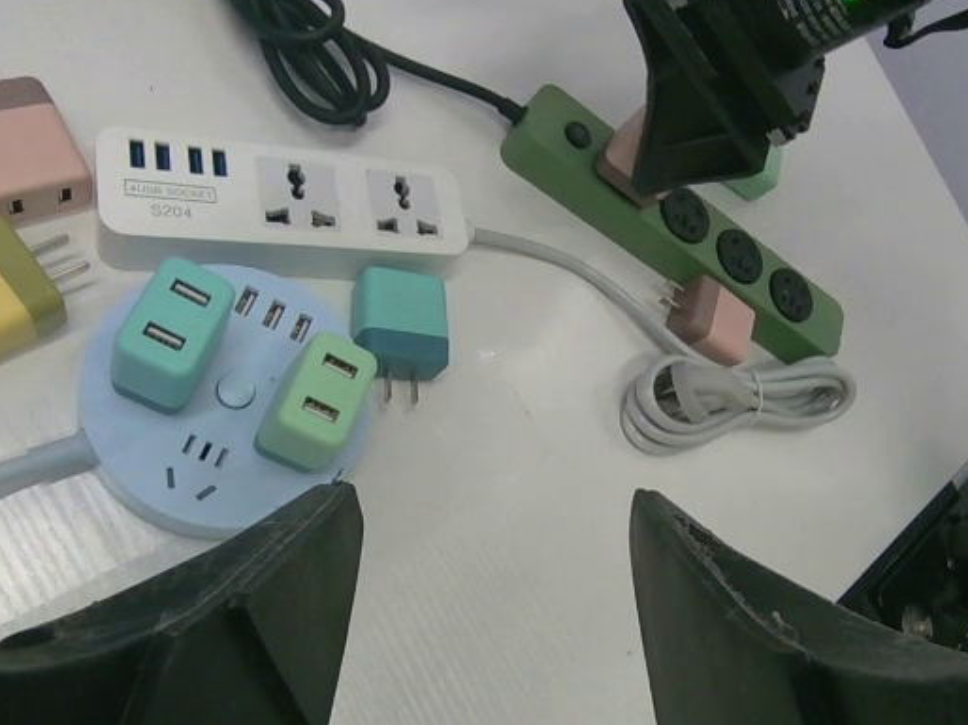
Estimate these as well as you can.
Input: Cutting the photo along a vertical line between the teal plug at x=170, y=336 and the green power strip at x=554, y=147, which half, right or left, would the teal plug end up in?
Output: Left
Input: If the image were flipped top-to-bottom, would the green power strip at x=554, y=147 lie to the right or left of the teal plug?
Output: Right
Input: Scanning the photo from its left edge to its right, does the centre come before or after the white power strip at x=290, y=211?
Output: After
Input: Using a heat-style depth colormap where near is light and far is dark, would the teal plug or the green power strip at x=554, y=147 be the lighter patch? Answer the teal plug or the green power strip at x=554, y=147.
Output: The teal plug
Input: Were the photo printed and hung upside down on a wall, which of the white power strip at x=290, y=211 or the teal plug would be seen nearer the floor?
Output: The white power strip
